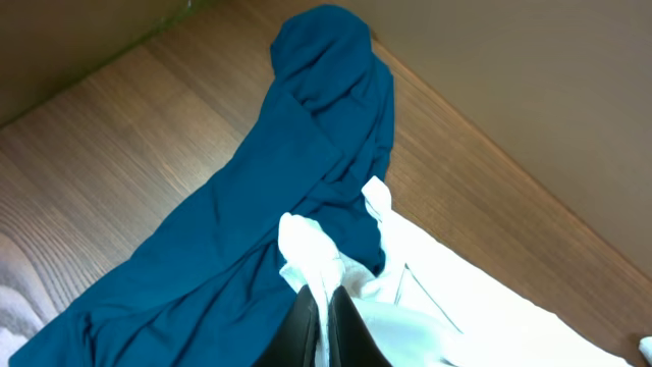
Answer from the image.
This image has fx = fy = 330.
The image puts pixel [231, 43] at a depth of 50.9 cm.
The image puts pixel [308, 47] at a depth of 48.5 cm.
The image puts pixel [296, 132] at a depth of 43.7 cm.
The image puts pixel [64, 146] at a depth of 42.1 cm.
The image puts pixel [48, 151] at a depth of 41.7 cm.
